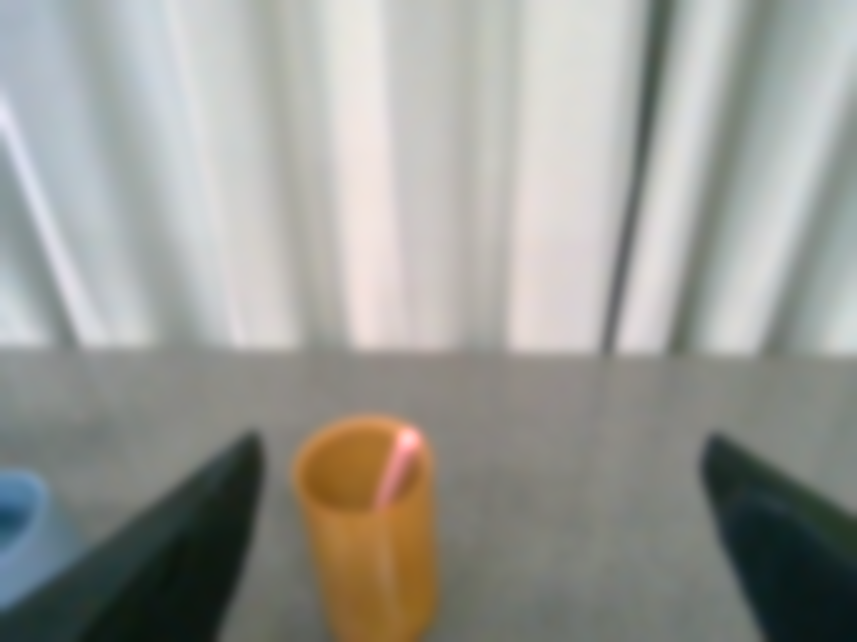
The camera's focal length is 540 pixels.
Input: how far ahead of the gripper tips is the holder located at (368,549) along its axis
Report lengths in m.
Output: 0.108 m.
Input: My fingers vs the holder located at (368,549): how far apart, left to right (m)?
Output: Left: 0.040 m.
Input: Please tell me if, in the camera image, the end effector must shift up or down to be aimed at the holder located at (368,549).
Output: Down.
